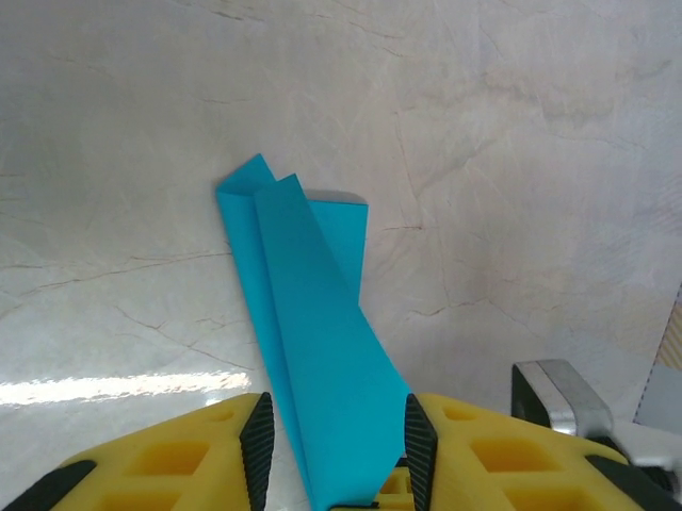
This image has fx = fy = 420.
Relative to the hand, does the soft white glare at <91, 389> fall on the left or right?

left

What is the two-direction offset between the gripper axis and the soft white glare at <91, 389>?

left by 82 millimetres / down by 28 millimetres

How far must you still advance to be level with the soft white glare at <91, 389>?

about 37 millimetres

